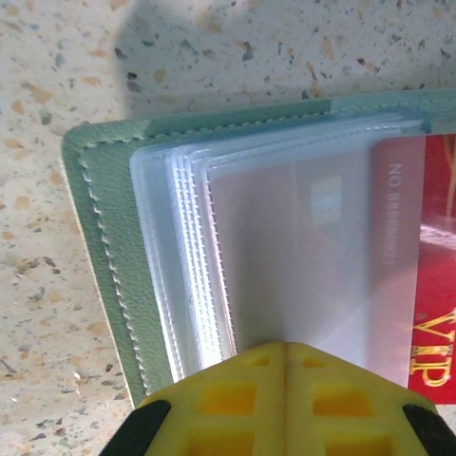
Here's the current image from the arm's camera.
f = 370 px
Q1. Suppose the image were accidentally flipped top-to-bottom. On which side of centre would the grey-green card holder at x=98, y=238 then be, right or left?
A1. left

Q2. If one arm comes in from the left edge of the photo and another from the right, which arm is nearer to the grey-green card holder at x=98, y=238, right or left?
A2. left

